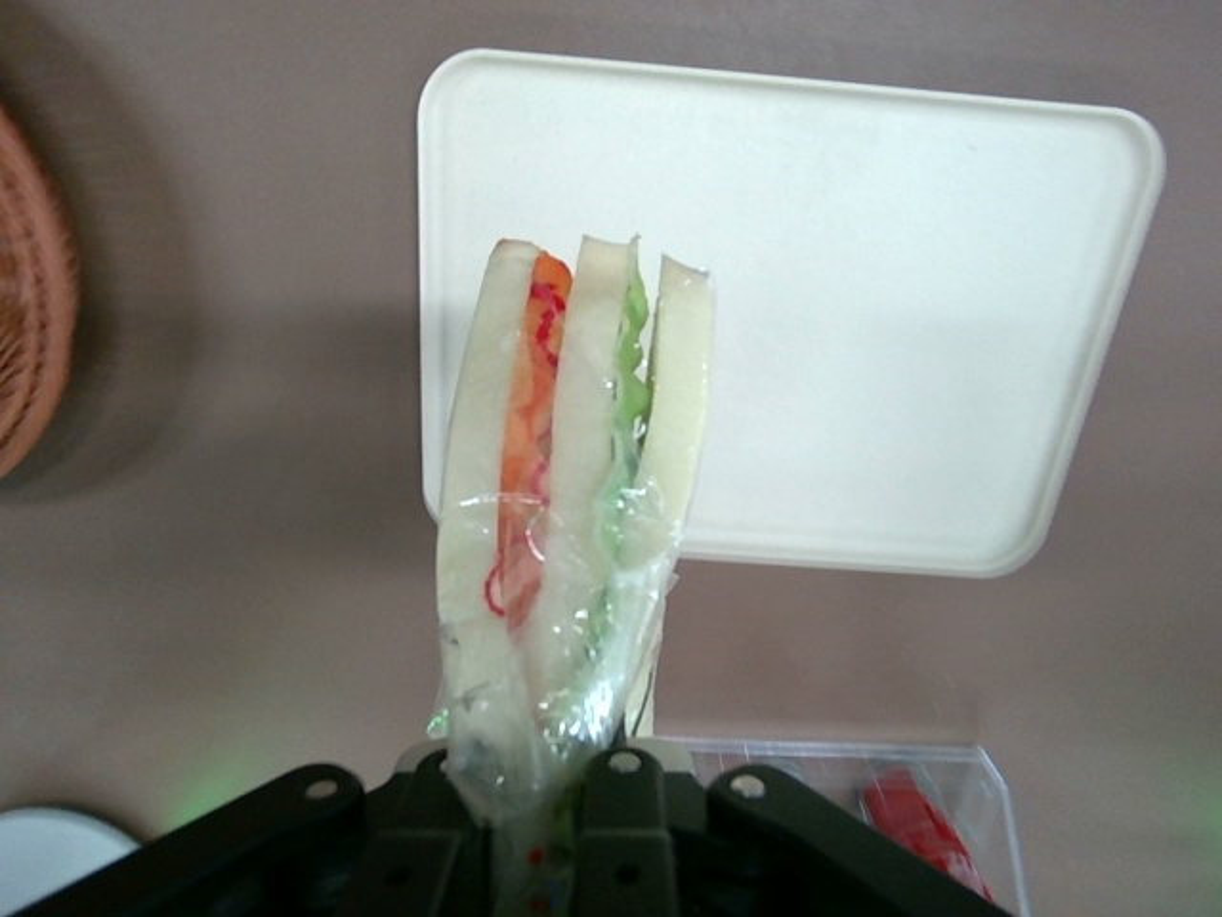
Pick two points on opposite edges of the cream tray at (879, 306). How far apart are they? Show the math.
True size ≈ 27.3 cm
Edge pixels: (751, 562), (797, 79)
Size in pixels = √((797 - 751)² + (562 - 79)²) = 485 px
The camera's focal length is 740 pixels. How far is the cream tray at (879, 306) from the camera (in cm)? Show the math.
Depth = focal length · true size / size in pixels = 740 · 27.3 / 485 = 41.7 cm
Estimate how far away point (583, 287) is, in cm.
16.2
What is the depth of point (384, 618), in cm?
48.7
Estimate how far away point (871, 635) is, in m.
0.49
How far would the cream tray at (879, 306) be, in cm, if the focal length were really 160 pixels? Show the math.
Depth = focal length · true size / size in pixels = 160 · 27.3 / 485 = 9.0 cm
